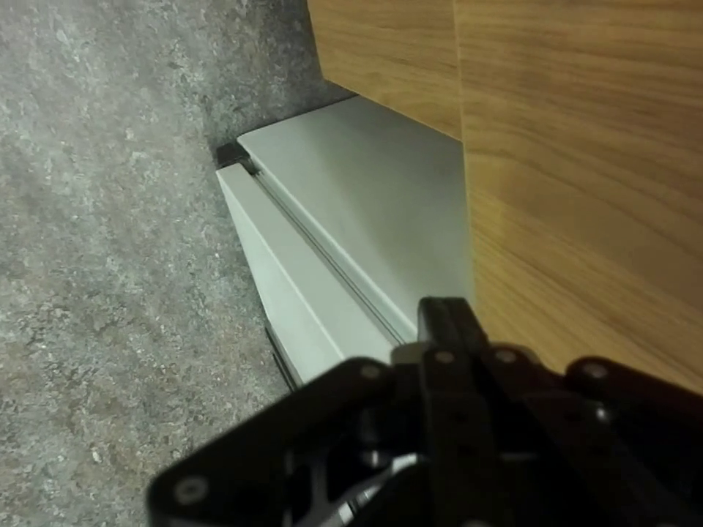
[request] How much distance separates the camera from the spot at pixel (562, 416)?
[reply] Close to 0.098 m.
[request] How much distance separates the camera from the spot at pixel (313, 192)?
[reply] Close to 0.629 m.
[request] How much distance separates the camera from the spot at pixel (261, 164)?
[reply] Close to 0.751 m.
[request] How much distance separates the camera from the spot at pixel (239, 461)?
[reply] Close to 0.092 m.
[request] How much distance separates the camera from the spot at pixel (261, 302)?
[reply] Close to 1.041 m.
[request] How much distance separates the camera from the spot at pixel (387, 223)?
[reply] Close to 0.534 m.
